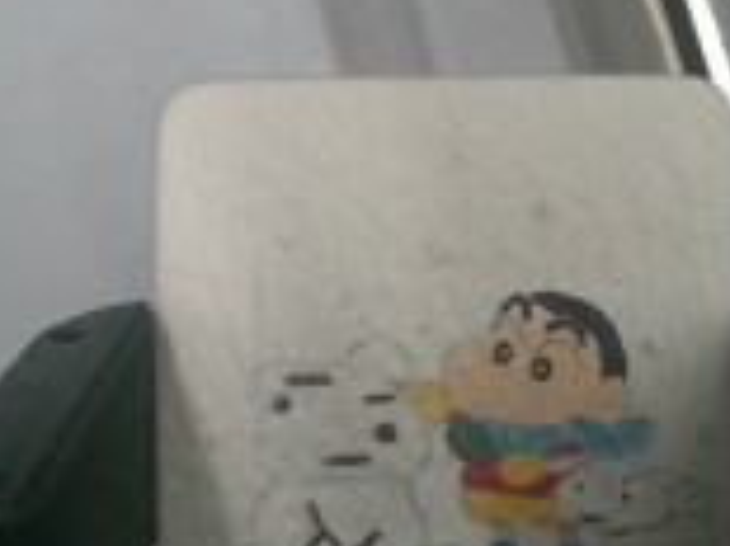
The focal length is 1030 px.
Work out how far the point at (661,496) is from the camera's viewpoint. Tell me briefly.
8.5 centimeters from the camera.
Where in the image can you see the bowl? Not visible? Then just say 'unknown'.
unknown
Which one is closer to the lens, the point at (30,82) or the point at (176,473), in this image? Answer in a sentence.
That's the point at (176,473).
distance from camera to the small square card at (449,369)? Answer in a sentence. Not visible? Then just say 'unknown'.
I'd say 8.5 centimeters.
